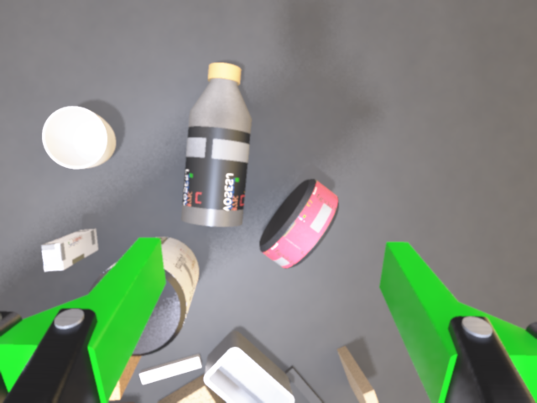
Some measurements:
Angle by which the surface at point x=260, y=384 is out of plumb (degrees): 90
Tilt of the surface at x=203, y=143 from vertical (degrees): 65
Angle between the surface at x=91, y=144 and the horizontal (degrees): 0
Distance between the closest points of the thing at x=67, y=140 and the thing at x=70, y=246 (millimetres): 61
